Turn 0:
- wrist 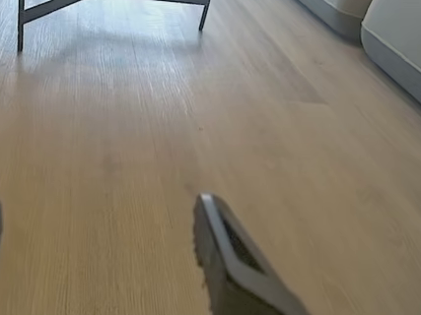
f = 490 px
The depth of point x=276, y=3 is 2.18 meters.
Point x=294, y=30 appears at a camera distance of 1.92 meters.
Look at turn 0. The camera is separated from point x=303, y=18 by 2.08 meters.
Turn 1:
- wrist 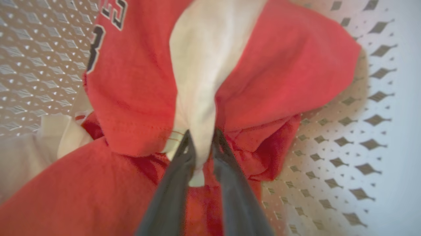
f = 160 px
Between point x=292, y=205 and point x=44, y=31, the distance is 0.20 meters.
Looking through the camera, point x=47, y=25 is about 0.10 meters away.
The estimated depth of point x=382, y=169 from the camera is 0.07 meters.
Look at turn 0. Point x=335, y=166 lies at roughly 1.17 meters from the camera.
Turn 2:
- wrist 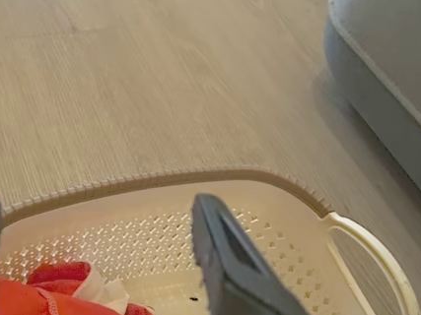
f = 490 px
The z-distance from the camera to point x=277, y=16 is 0.83 meters.
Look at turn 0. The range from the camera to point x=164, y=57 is 1.47 meters.
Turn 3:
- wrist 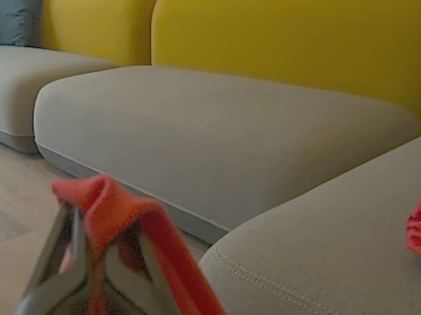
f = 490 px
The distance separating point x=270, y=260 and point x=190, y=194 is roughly 0.61 meters.
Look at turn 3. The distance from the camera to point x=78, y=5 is 2.15 meters.
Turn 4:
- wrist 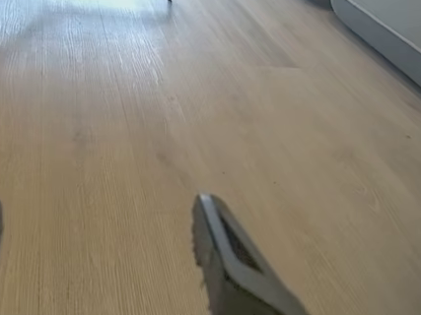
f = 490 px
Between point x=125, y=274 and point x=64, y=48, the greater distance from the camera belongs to point x=64, y=48.
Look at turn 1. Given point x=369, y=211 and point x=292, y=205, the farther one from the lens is point x=292, y=205.
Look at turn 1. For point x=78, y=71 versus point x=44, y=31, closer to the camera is point x=44, y=31.
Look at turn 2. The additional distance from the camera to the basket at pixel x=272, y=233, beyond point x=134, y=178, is 0.08 meters.
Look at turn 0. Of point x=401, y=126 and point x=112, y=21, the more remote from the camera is point x=112, y=21.
